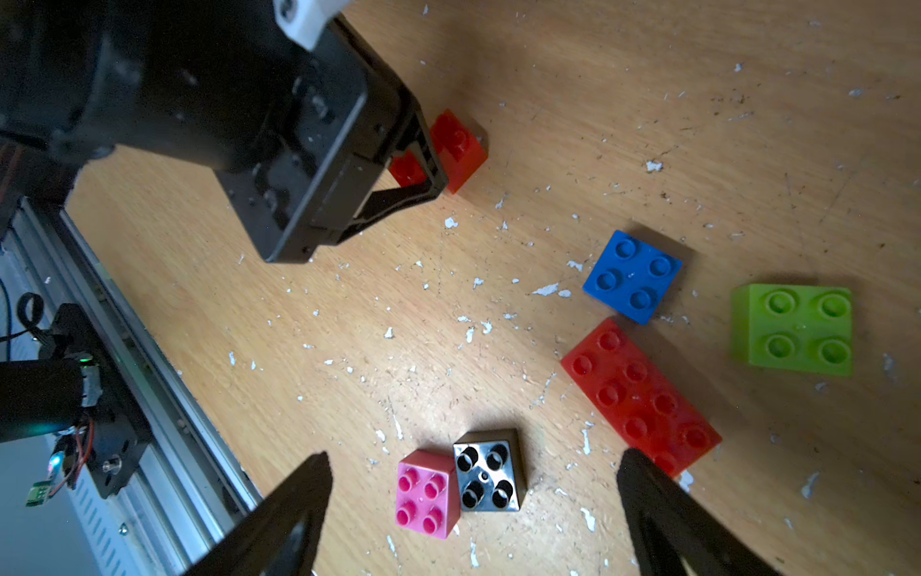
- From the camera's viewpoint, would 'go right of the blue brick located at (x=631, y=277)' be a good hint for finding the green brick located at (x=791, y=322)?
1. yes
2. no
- 1
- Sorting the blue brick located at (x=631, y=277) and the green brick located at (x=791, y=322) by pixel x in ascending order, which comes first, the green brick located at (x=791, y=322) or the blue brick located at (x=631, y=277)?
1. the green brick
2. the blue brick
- 2
